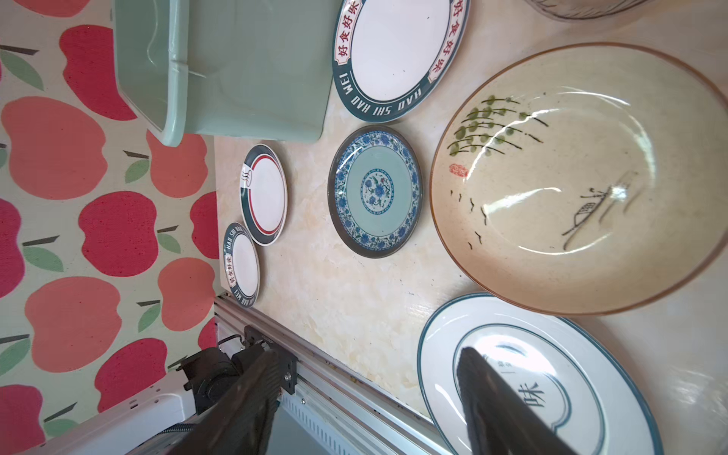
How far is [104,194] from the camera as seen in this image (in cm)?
56.7

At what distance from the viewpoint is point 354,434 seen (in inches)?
14.84

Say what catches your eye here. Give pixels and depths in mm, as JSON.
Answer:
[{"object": "cream bamboo plate", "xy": [583, 177], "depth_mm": 190}]

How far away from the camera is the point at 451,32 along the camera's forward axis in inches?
9.70

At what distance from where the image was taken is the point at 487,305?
239 millimetres

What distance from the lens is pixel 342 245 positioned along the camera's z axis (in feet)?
1.226

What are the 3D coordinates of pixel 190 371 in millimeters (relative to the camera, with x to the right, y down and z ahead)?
(-301, 245, 430)

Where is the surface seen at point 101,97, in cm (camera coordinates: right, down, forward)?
(-59.1, -24.6, 56.0)

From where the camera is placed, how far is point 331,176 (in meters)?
0.356

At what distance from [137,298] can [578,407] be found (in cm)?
84.2

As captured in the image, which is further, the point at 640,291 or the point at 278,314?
the point at 278,314

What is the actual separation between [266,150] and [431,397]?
17.19 inches

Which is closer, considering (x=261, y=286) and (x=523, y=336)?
(x=523, y=336)

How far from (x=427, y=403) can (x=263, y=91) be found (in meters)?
0.377

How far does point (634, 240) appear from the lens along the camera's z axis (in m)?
0.170

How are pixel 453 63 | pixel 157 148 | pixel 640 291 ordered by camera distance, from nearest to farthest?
1. pixel 640 291
2. pixel 453 63
3. pixel 157 148

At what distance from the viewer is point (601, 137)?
181 millimetres

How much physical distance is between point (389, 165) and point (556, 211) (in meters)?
0.171
